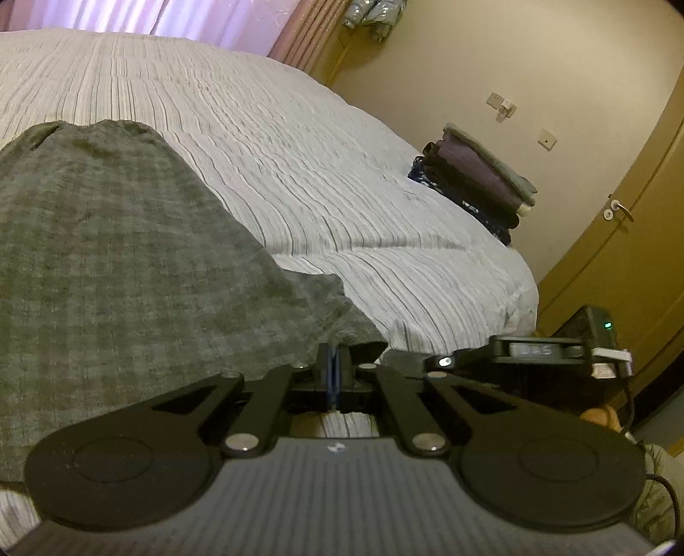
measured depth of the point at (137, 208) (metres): 0.201
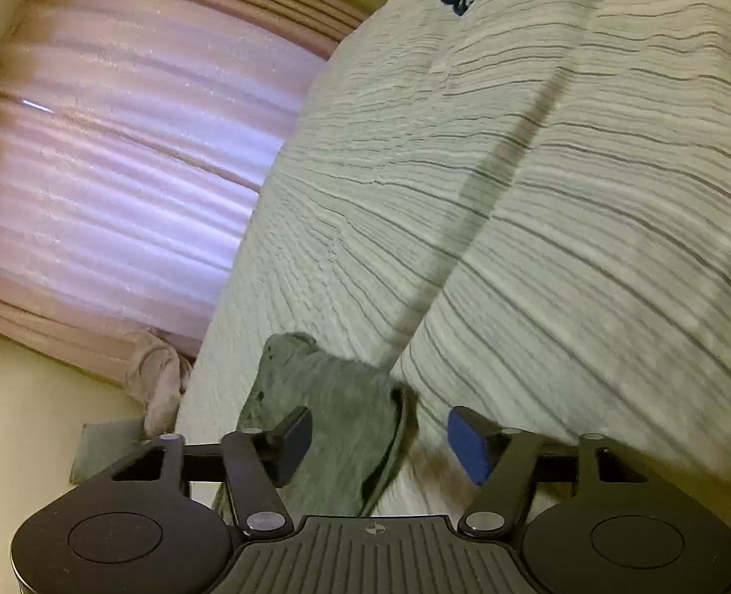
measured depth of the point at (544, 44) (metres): 0.189
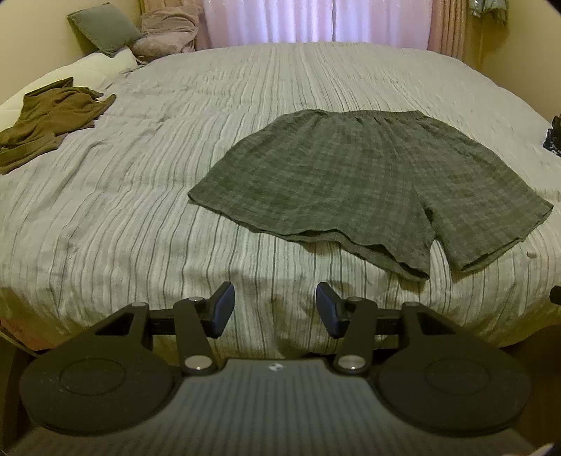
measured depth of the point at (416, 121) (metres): 0.436
